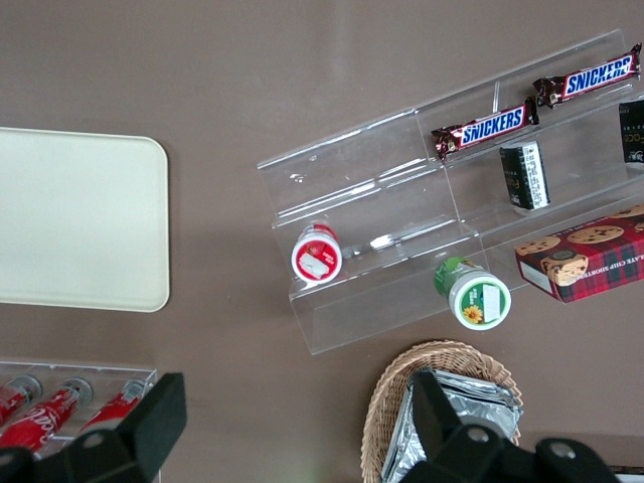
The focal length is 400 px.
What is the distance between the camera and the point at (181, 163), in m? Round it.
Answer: 0.56
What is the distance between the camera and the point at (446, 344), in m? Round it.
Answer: 0.60
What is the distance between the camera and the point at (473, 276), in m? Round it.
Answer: 0.36
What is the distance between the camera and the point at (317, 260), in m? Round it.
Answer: 0.40
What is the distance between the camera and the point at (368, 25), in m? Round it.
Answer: 0.52
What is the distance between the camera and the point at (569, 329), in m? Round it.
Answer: 0.61
